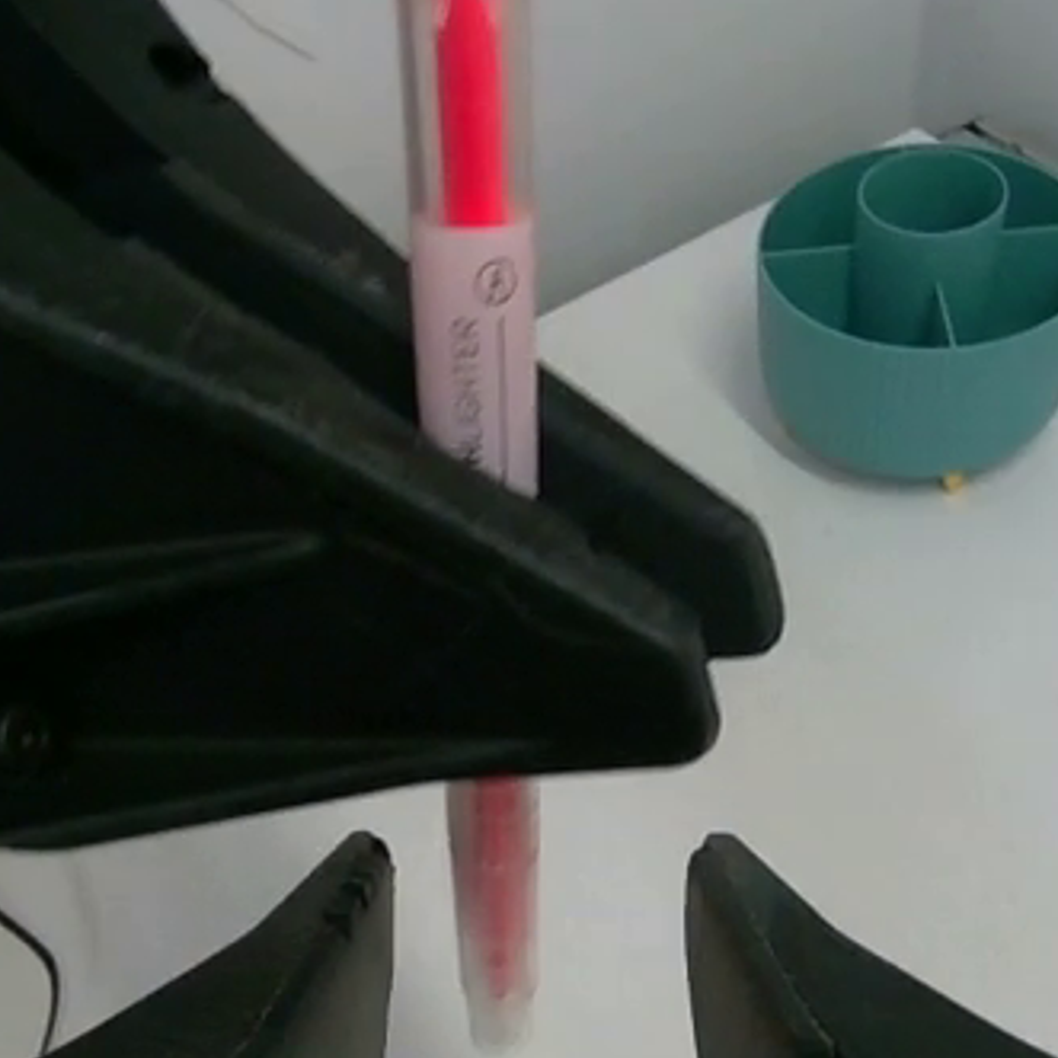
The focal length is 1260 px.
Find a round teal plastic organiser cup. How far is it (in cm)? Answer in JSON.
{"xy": [928, 270], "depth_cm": 52.5}
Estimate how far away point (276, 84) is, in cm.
62.2
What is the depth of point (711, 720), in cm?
10.7
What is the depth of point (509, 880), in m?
0.14
